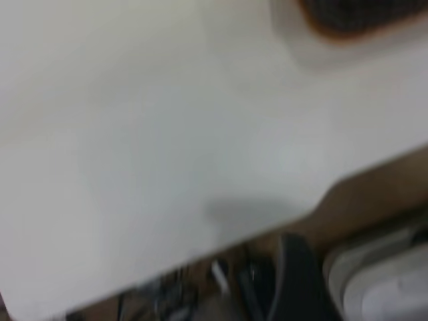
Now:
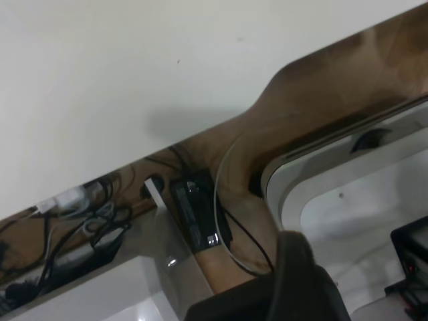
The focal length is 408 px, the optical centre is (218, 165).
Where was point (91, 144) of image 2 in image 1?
[187, 234]
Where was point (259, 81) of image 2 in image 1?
[317, 189]
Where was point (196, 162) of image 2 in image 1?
[258, 249]
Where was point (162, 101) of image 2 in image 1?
[242, 203]
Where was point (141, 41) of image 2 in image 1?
[228, 159]
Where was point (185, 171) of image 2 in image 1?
[248, 257]
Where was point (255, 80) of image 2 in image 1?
[314, 188]
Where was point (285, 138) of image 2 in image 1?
[344, 229]
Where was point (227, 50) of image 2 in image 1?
[292, 165]
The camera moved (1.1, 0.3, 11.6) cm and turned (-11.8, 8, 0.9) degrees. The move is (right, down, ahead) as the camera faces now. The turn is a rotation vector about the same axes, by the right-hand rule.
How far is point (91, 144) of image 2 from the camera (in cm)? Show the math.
Same point in image 1: (187, 234)
Lens distortion: small
With the camera's turn undone = (187, 234) rotated by (11.8, -8, -0.9) degrees = (130, 151)
Shift in x = 130 - 91 = 39 px
Pixels from centre = 130 - 218 = -88 px
Depth = (focal length * move right - pixels from centre * move ahead) / shift = (408 * 1.1 - (-88) * 11.6) / 39 = (448.8 - (-1020.8)) / 39 = 1469.6 / 39 = 37.7 cm
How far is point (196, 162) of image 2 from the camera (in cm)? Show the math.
Same point in image 1: (258, 249)
Lens distortion: small
With the camera's turn undone = (258, 249) rotated by (11.8, -8, -0.9) degrees = (201, 163)
Shift in x = 201 - 196 = 5 px, too small to triangulate
Depth: about 118.0 cm
